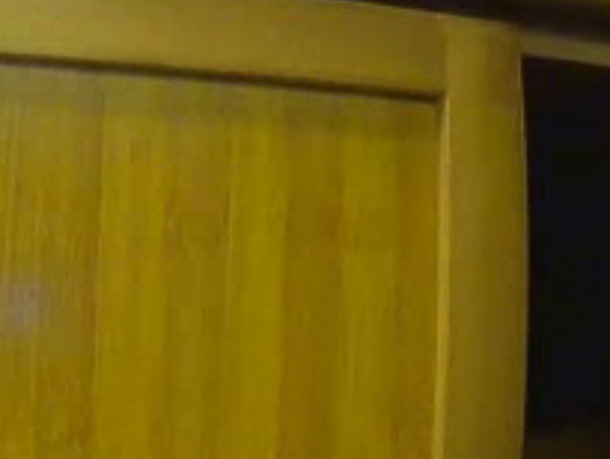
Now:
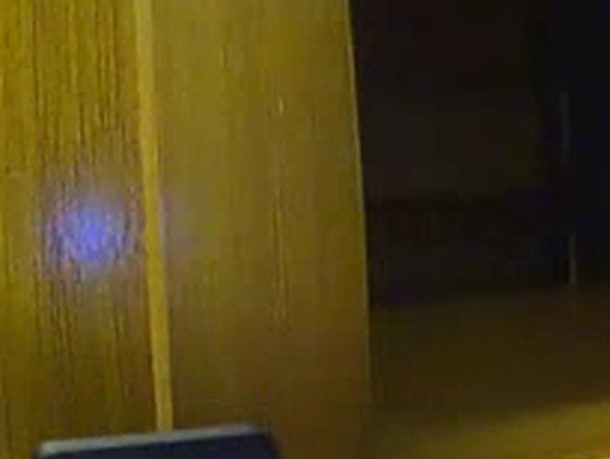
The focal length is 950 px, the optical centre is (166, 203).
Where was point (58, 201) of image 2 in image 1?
[399, 422]
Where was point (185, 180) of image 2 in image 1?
[454, 413]
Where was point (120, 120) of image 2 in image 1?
[428, 385]
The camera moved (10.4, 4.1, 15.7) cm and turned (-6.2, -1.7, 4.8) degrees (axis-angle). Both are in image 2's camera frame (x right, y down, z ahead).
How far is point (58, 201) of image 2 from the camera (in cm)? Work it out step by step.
Same point in image 1: (399, 422)
Lens distortion: too large to triangulate
Estimated depth ≈ 13.8 cm
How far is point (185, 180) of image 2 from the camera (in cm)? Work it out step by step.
Same point in image 1: (454, 413)
Lens distortion: too large to triangulate
Estimated depth ≈ 13.8 cm
